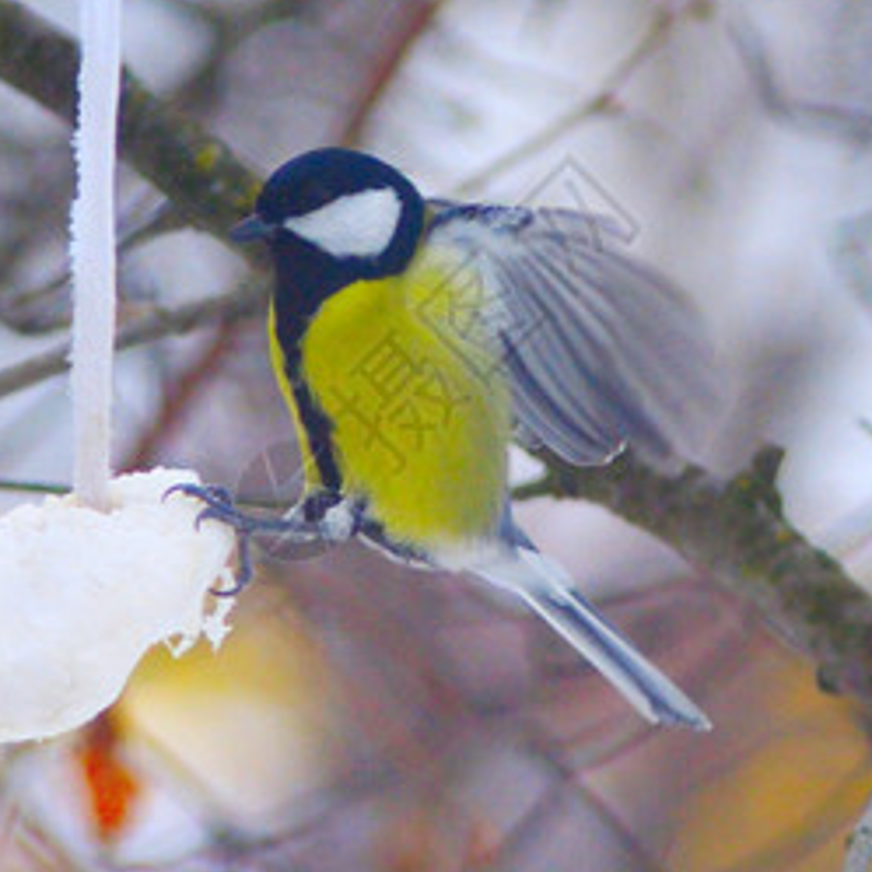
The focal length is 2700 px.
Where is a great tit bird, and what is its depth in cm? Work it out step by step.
Pixel: (464, 379)
Endpoints: (281, 169), (702, 723)
Size in pixels = √((702 - 281)² + (723 - 169)²) = 696 px
Physical size ≈ 14.0 cm
Distance = focal length · physical size / size in pixels = 2700 · 14.0 / 696 = 54.3 cm
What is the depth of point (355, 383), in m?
0.546
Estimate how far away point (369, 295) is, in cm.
55.7
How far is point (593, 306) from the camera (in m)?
0.504
